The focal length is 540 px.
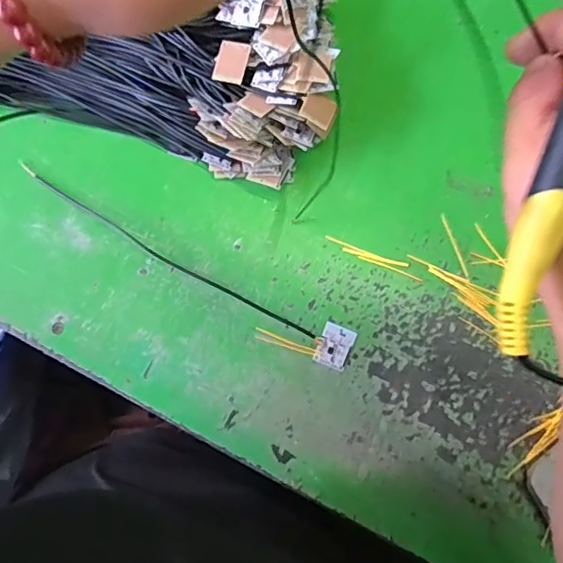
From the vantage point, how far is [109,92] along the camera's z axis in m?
0.458

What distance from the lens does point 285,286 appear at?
43.1 centimetres

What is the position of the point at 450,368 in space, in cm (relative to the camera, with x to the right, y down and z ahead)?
(13.0, 6.7, 41.5)

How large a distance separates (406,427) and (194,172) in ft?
0.866

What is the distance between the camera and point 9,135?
46.4cm

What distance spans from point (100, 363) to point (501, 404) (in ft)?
1.005

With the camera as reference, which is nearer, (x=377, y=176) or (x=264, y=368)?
(x=264, y=368)

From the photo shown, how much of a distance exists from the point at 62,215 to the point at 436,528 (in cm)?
37.7

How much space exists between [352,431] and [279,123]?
0.813ft

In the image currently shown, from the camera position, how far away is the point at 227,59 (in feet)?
1.435

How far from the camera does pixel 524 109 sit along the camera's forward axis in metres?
0.212

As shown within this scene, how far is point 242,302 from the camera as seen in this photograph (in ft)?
1.404

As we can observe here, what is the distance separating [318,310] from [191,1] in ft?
0.943

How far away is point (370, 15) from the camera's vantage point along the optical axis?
0.483m

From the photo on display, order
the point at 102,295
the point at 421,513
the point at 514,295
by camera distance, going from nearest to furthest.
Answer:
the point at 514,295 → the point at 421,513 → the point at 102,295

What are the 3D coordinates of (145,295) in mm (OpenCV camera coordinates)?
(-108, 11, 430)

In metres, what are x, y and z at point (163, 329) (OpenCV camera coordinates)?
(-0.093, 0.037, 0.424)

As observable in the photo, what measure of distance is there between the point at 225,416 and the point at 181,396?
37 mm

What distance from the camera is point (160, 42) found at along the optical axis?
1.499 ft

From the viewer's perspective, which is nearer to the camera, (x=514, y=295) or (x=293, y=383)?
(x=514, y=295)

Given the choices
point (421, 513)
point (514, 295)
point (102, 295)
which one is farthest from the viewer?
point (102, 295)

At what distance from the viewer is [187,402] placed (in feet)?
1.347
